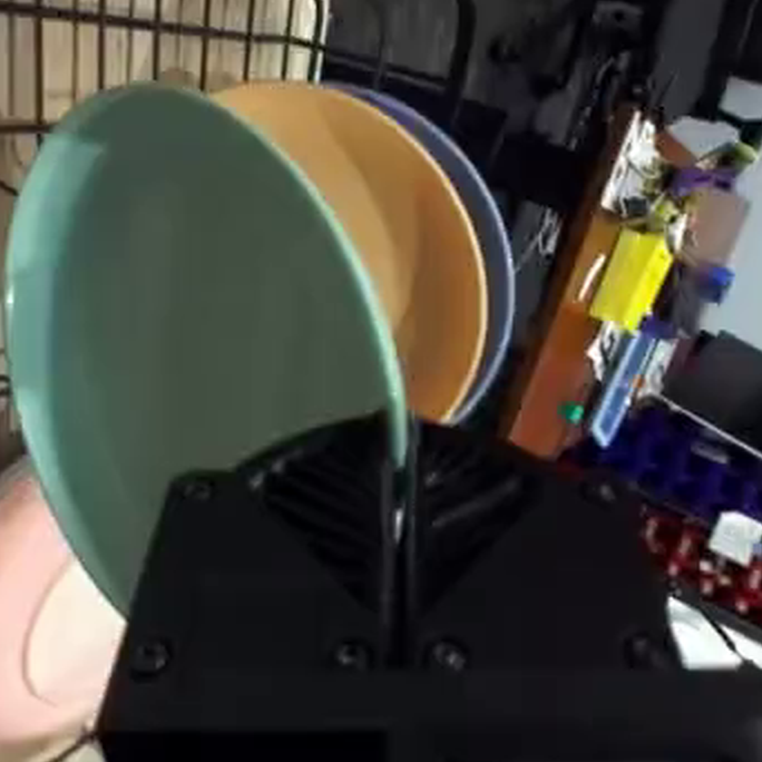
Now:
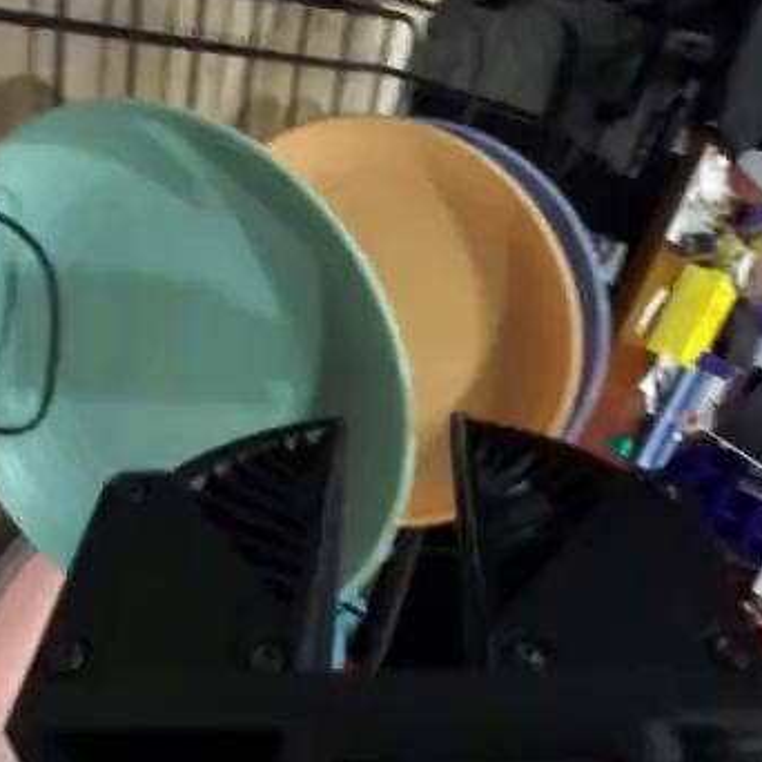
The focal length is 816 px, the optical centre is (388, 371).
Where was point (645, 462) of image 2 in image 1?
[597, 428]
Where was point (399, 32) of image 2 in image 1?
[304, 3]
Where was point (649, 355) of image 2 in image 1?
[592, 321]
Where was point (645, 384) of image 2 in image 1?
[591, 351]
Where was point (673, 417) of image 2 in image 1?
[622, 382]
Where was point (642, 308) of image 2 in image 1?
[583, 275]
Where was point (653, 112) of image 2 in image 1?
[589, 84]
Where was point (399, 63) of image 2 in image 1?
[306, 34]
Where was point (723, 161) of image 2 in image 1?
[649, 126]
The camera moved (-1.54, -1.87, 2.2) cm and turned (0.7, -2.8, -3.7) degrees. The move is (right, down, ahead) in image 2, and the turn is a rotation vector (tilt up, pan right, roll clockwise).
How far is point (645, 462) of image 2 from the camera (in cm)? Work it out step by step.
In image 1: (597, 428)
Lens distortion: small
Without the rotation = (597, 428) rotated by (-0.7, 2.8, 3.7) degrees = (636, 454)
Parallax in x = 636 - 645 = -9 px, too small to triangulate
Depth by eye: about 210.1 cm
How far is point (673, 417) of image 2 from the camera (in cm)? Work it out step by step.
In image 1: (622, 382)
Lens distortion: small
Without the rotation = (622, 382) rotated by (-0.7, 2.8, 3.7) degrees = (664, 409)
Parallax in x = 664 - 673 = -9 px, too small to triangulate
Depth by eye: about 213.5 cm
